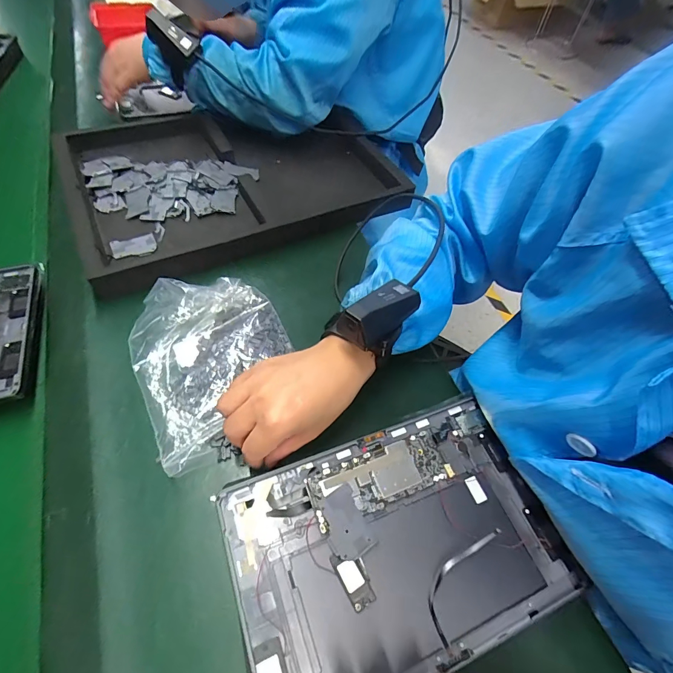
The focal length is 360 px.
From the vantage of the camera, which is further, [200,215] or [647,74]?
[200,215]

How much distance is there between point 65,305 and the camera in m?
0.395

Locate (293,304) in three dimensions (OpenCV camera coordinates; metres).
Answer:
(-0.051, -0.039, 0.435)

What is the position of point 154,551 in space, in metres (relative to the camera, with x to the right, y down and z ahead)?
(-0.141, 0.166, 0.281)

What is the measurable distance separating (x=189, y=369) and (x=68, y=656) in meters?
0.224

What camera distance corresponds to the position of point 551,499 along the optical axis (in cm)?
26.5

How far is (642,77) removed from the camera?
0.720 ft

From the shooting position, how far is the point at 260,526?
28.3 centimetres

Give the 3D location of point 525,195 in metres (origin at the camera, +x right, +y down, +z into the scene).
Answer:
(0.153, -0.115, 0.295)

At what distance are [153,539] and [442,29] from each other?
85.5cm

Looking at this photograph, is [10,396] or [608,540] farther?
[10,396]

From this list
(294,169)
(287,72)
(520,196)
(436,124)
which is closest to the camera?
(520,196)

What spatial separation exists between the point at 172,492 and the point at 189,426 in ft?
0.188

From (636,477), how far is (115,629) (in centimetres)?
35.2

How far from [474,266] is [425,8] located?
0.470m

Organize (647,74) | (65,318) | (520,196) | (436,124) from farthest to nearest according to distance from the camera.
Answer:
1. (436,124)
2. (65,318)
3. (520,196)
4. (647,74)

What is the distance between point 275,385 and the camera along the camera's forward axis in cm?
28.1

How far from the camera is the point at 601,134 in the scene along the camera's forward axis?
21.7cm

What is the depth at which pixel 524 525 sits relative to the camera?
0.301 meters

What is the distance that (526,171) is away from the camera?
28.7 cm

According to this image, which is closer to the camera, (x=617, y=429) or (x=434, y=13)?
(x=617, y=429)

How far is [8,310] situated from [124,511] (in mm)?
254

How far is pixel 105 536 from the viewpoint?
0.283 metres
